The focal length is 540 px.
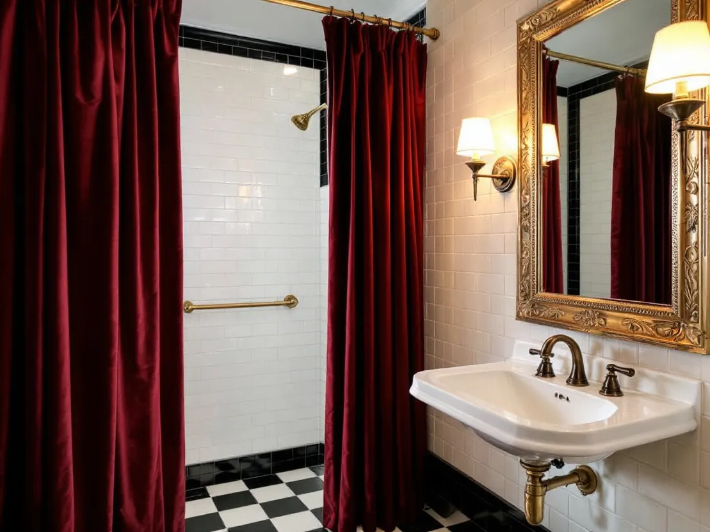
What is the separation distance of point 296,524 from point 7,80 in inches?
83.5

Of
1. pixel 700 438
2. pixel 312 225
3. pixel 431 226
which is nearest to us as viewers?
pixel 700 438

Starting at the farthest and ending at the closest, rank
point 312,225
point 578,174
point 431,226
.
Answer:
point 312,225, point 431,226, point 578,174

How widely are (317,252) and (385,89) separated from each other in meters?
1.12

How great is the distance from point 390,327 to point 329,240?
1.54 ft

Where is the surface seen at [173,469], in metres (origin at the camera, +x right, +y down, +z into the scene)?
(-0.71, 0.79, 2.07)

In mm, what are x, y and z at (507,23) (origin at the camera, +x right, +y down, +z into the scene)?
(586, -935, 2075)

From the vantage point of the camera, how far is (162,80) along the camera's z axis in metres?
2.05

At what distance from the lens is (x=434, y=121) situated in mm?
2520

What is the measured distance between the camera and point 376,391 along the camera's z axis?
237 cm

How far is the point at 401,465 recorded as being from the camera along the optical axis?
7.79 feet

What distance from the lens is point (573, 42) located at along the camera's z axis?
181cm

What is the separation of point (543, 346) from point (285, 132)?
76.0 inches

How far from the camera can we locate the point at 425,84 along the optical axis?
2537 mm

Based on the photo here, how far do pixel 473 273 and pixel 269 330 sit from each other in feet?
4.22

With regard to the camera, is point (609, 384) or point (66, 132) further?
point (66, 132)

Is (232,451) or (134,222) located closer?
(134,222)

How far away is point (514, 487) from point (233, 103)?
232cm

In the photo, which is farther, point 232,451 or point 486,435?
point 232,451

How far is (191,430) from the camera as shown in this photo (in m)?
2.82

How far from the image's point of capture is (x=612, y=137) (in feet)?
5.50

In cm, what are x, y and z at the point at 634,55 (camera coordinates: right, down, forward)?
(82, -62, 158)

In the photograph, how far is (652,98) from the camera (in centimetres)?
154
